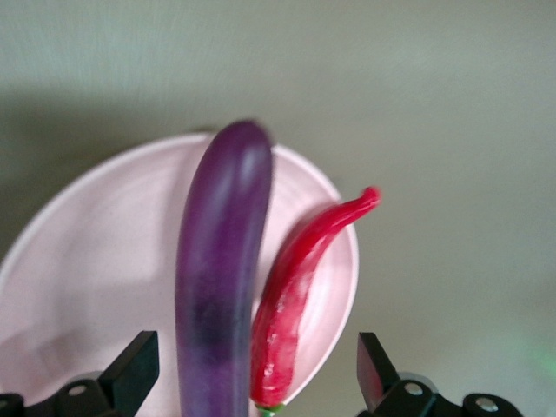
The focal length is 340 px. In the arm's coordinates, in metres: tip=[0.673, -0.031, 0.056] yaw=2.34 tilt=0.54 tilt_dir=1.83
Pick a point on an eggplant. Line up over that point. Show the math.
Eggplant: pixel (218, 287)
Going straight down, the gripper lands at: (248, 322)
Offset right in the picture ≈ -0.014 m
Offset up in the picture ≈ 0.026 m
Picture right, in the arm's axes = (cos(yaw), sin(yaw)) = (cos(2.34), sin(2.34)) = (-0.696, 0.718)
Picture up, in the arm's axes = (-sin(yaw), cos(yaw)) = (-0.718, -0.696)
Move = offset right · picture right + offset up · picture up = -0.014 · (-0.696, 0.718) + 0.026 · (-0.718, -0.696) = (-0.009, -0.028) m
Target = tip + move = (0.673, -0.031) + (-0.009, -0.028) = (0.664, -0.059) m
Length of the move = √((-0.009)² + (-0.028)²) = 0.029 m
Already lined up (within 0.02 m)? 0.029 ≥ 0.02, so no
